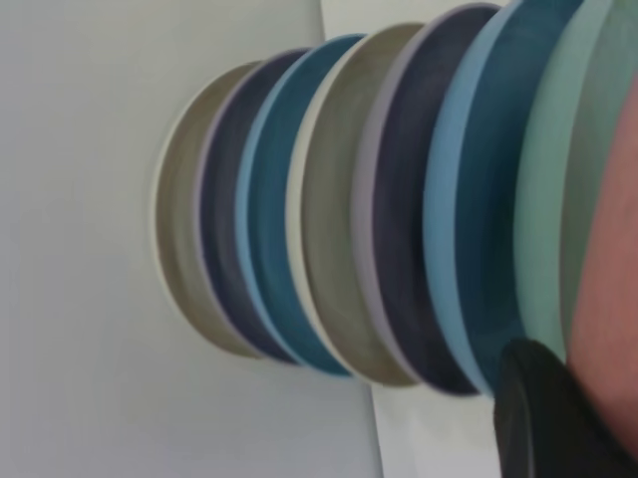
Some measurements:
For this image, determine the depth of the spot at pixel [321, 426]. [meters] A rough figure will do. 0.48 m
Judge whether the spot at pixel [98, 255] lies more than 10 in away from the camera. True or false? true
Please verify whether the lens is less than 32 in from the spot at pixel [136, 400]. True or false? true
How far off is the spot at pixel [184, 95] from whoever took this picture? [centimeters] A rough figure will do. 41 cm
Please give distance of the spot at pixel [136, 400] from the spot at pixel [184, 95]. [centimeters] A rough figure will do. 20 cm
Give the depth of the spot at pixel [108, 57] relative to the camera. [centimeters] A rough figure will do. 37 cm
